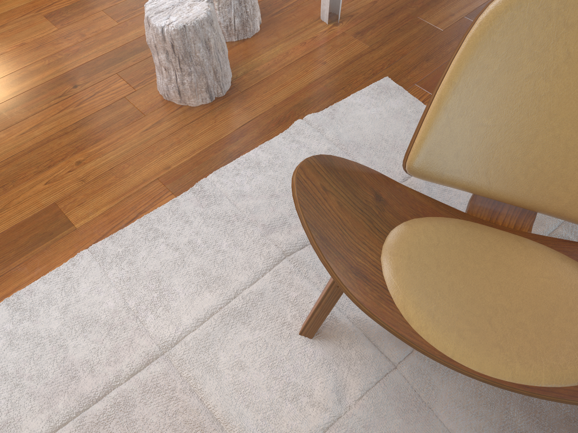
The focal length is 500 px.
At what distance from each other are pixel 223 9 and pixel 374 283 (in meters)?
1.48

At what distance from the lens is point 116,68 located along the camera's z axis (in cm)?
204

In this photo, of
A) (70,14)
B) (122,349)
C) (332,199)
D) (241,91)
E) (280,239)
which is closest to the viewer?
(332,199)

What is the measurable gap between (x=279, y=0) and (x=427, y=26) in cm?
69

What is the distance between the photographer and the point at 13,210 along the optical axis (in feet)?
5.28

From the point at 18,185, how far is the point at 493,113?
148cm

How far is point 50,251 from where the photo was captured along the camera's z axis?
1.52m

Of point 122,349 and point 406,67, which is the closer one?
point 122,349

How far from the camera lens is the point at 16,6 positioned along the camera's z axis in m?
2.29

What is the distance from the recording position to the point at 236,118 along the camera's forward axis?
73.7 inches

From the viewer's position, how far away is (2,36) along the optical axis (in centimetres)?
216

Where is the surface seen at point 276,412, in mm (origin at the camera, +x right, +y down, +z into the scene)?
(-30, 489, 1244)

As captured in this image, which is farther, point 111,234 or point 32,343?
point 111,234

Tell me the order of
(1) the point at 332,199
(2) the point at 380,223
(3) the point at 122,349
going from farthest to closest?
(3) the point at 122,349
(2) the point at 380,223
(1) the point at 332,199

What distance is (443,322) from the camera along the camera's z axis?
100 centimetres

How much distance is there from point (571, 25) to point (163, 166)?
125 centimetres

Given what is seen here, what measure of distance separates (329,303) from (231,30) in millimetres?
1374

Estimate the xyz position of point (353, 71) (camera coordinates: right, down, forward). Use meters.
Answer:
(0.26, -0.59, 2.04)

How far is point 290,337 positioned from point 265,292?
15cm

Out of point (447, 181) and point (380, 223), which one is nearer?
point (380, 223)

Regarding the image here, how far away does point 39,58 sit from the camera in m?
2.07

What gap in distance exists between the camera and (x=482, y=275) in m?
1.12

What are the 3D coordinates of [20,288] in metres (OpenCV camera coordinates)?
(-0.78, 0.21, 1.45)
